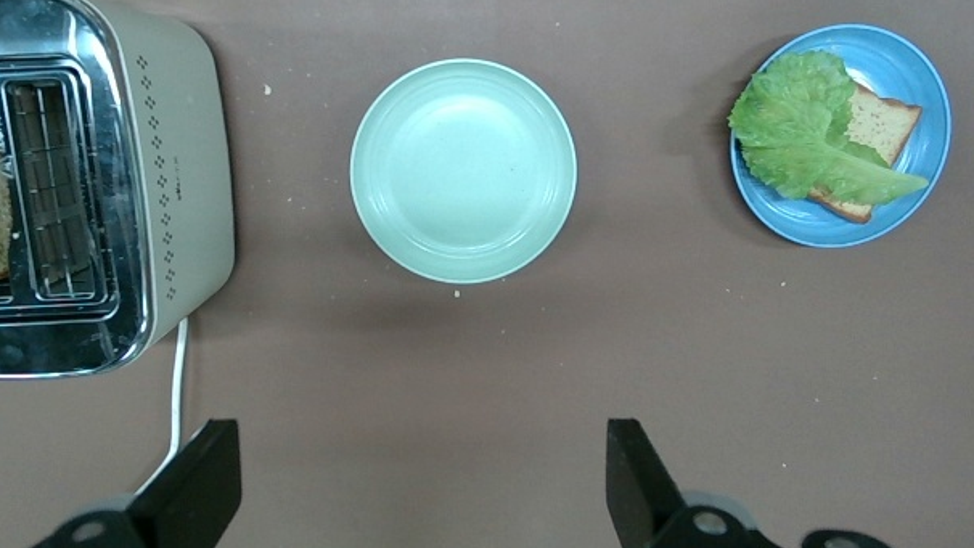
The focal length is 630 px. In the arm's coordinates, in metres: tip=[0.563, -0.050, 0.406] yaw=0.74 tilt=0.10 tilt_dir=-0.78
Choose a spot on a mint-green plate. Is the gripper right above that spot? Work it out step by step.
Mint-green plate: at (465, 164)
Spot straight below the gripper: (451, 179)
Offset right in the image ≈ 0.013 m
Offset up in the image ≈ 0.014 m
Image right, in the arm's axes = (cos(yaw), sin(yaw)) = (cos(0.74), sin(0.74)) = (0.738, 0.674)
Image up, in the arm's axes = (-sin(yaw), cos(yaw)) = (-0.674, 0.738)
Move = offset right × image right + offset up × image up = 0.013 × (0.738, 0.674) + 0.014 × (-0.674, 0.738) = (0.000, 0.019) m
Target = tip + move = (0.563, -0.050) + (0.000, 0.019) = (0.563, -0.031) m
Length of the move = √(0.000² + 0.019²) = 0.019 m
Lined up (within 0.02 m)? 0.019 < 0.02, so yes
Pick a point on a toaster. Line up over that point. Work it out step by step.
Toaster: at (97, 94)
Spot straight below the gripper: (451, 179)
Offset right in the image ≈ -0.211 m
Offset up in the image ≈ 0.086 m
Image right, in the arm's axes = (cos(yaw), sin(yaw)) = (cos(0.74), sin(0.74)) = (0.738, 0.674)
Image up, in the arm's axes = (-sin(yaw), cos(yaw)) = (-0.674, 0.738)
Move = offset right × image right + offset up × image up = -0.211 × (0.738, 0.674) + 0.086 × (-0.674, 0.738) = (-0.214, -0.079) m
Target = tip + move = (0.563, -0.050) + (-0.214, -0.079) = (0.349, -0.129) m
Length of the move = √((-0.214)² + (-0.079)²) = 0.228 m
Lined up before the move (within 0.02 m)? 0.228 ≥ 0.02, so no
